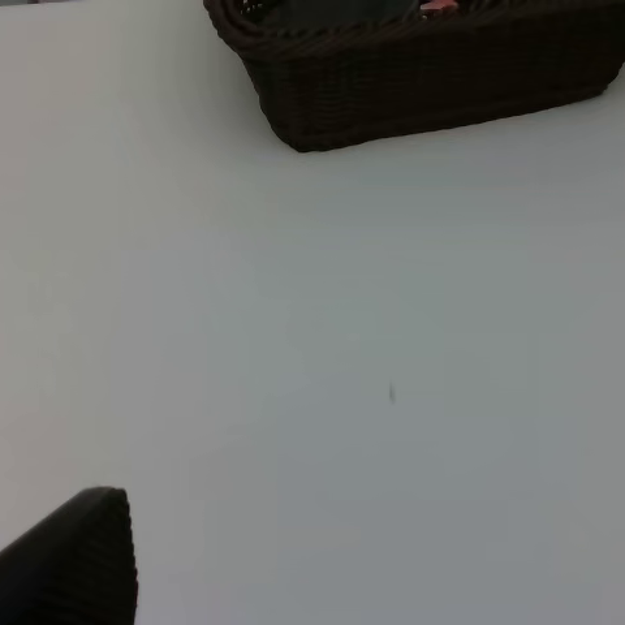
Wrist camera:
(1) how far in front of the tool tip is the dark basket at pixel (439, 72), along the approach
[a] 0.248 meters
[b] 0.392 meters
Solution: [b]
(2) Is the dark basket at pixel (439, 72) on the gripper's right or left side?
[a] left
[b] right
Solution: [b]
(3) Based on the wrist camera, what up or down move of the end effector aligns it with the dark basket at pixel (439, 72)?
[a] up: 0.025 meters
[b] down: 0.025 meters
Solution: [a]
